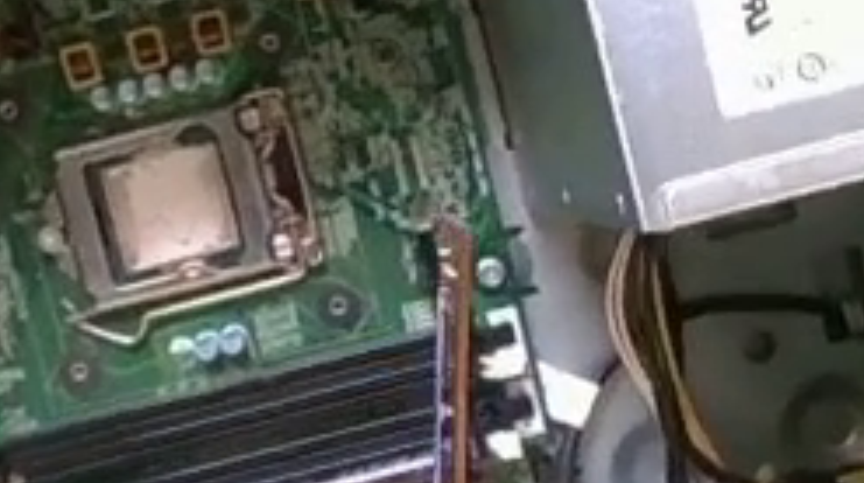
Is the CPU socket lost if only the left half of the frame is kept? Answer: No.
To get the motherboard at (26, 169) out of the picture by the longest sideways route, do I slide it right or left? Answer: Right.
